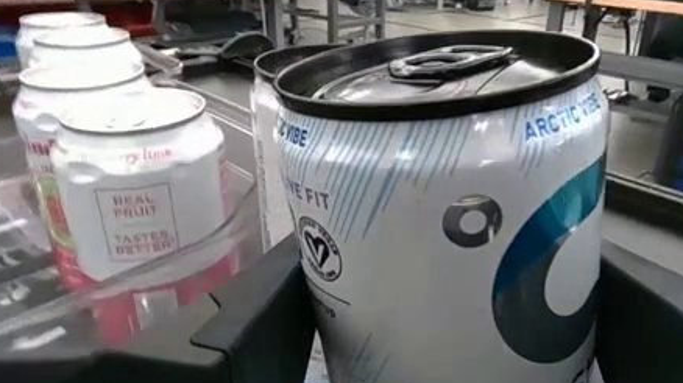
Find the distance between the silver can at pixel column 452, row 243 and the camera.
I'd say 6.8 cm.

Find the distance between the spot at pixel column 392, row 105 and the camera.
I'd say 6.5 cm.

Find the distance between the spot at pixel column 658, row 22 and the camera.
I'd say 225.8 cm.

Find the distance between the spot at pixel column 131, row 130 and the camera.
I'd say 20.4 cm.

